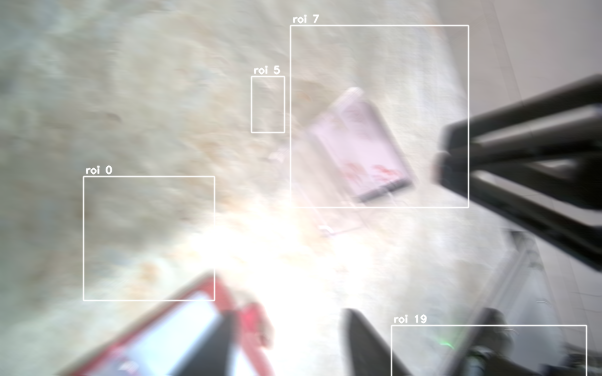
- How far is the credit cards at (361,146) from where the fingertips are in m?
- 0.164m in a straight line.
